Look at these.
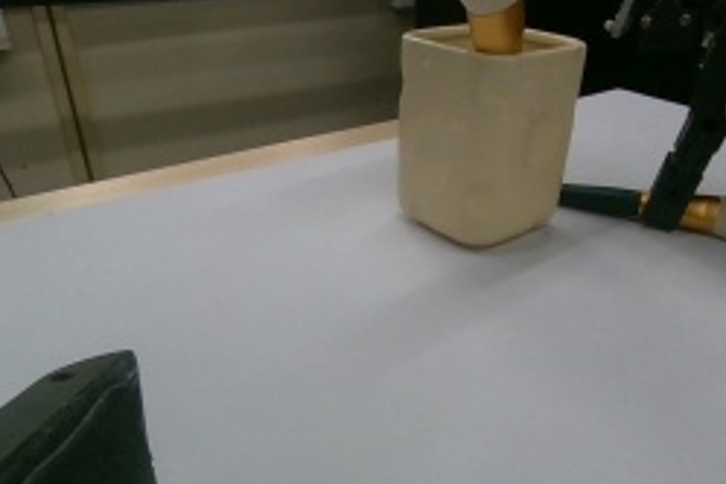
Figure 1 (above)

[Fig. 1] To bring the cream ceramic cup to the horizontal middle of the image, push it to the left.
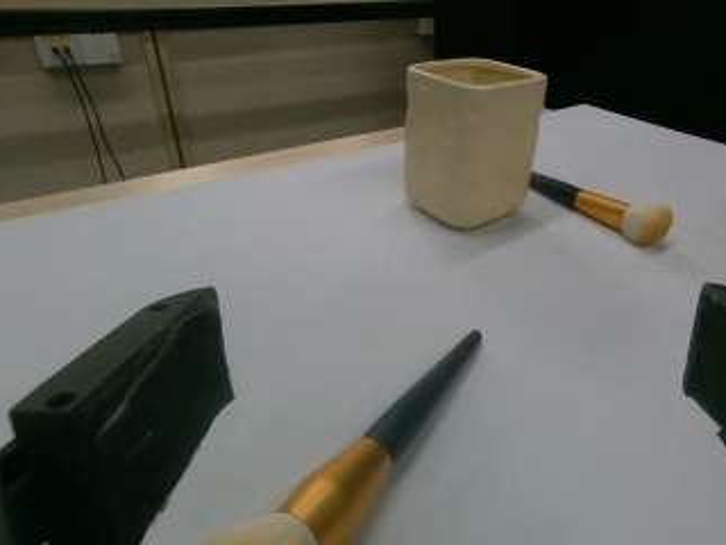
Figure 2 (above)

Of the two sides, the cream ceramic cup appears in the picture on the right.
